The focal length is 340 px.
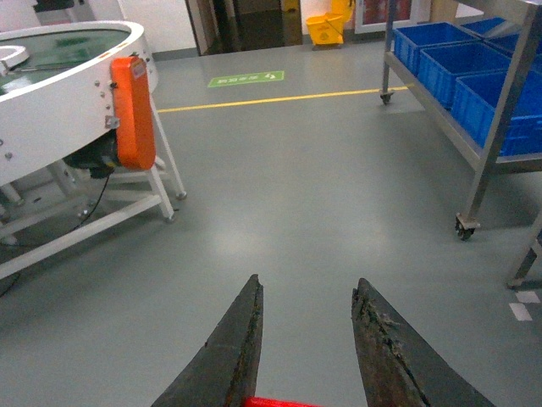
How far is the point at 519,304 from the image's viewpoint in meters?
1.205

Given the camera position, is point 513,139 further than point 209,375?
Yes

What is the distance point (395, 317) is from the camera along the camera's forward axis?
0.265 ft

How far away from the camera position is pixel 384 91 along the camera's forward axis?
8.347 ft

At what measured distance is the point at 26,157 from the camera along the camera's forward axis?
1.092 meters

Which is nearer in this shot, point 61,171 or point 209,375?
point 209,375

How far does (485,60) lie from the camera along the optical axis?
5.742 ft

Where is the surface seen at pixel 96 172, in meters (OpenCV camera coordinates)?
(-0.784, -0.168, 1.468)

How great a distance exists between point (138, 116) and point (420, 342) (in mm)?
1443

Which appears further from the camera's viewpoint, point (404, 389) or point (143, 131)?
point (143, 131)

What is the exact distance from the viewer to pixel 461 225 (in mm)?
1423

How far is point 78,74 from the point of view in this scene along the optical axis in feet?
3.816

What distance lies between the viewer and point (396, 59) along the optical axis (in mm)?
2186

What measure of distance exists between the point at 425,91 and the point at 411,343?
1.956 metres

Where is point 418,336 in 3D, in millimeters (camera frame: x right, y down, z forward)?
(31, 27, 74)

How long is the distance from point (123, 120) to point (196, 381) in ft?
4.699

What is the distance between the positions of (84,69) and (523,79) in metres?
1.435
